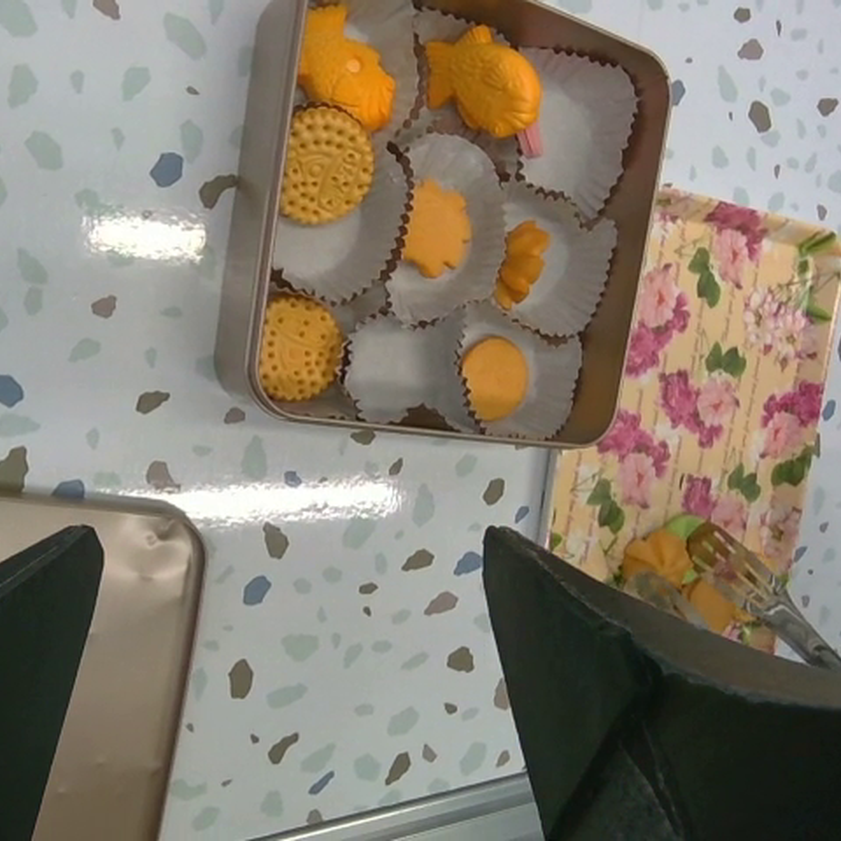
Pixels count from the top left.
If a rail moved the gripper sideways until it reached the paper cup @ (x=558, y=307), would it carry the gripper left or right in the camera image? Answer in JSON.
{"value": "right"}
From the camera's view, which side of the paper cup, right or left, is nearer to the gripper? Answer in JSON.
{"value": "left"}
